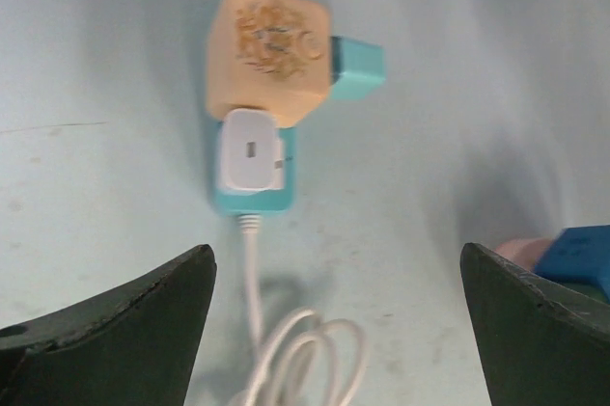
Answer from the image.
If the teal block at pixel (360, 75) were shoved straight toward the white plug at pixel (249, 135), which way would it slide in the camera's view, left or right?
=> Left
Rotate the picture 270 degrees clockwise. Does the white plug end up above or below the teal block at pixel (360, 75)?
=> Below
